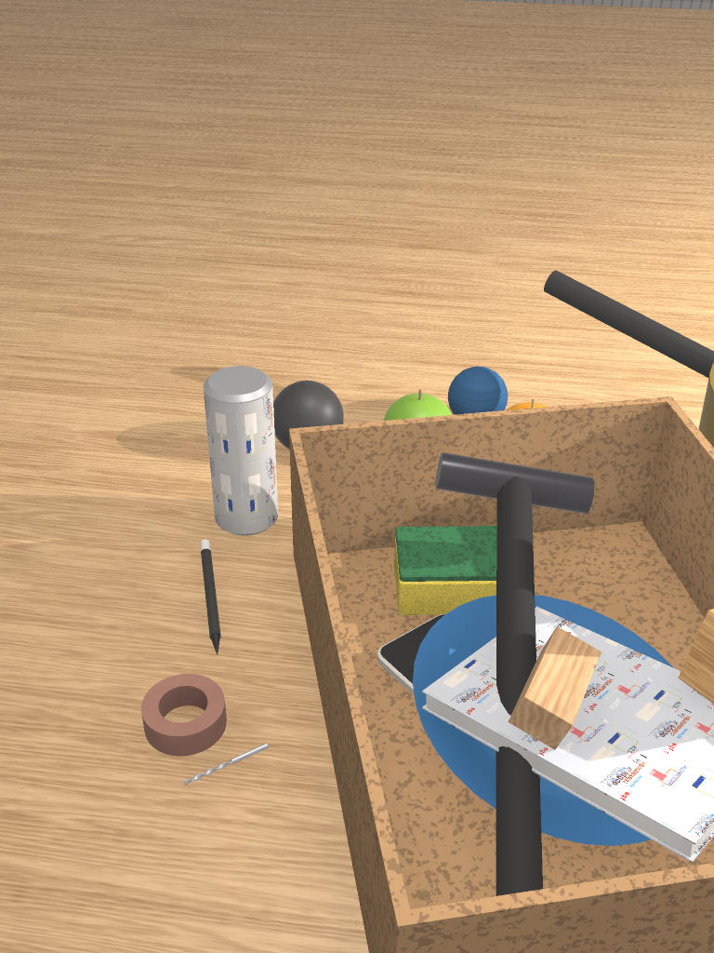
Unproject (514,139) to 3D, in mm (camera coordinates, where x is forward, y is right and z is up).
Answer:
(1729, 264, 564)

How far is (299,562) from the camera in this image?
77.7 cm

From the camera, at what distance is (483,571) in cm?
75.1

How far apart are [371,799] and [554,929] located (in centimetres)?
10.0

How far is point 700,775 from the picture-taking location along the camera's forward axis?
55.6 cm

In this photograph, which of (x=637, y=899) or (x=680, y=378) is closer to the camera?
(x=637, y=899)

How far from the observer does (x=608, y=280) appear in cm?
126.9

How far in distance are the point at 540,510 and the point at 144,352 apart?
490 millimetres

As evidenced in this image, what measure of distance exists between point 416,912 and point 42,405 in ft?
2.333

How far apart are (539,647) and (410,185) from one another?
40.69 inches

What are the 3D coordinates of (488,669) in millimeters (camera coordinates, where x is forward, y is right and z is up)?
(641, 82, -120)

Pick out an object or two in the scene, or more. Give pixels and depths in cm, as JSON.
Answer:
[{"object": "sponge", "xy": [443, 567], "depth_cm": 75.5}]

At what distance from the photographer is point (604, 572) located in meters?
0.813

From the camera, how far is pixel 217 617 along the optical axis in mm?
761

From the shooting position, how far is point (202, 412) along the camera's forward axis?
1009 mm

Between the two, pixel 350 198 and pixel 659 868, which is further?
pixel 350 198

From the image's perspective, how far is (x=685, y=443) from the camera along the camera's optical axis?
2.543 ft

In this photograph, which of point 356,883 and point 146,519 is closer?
point 356,883
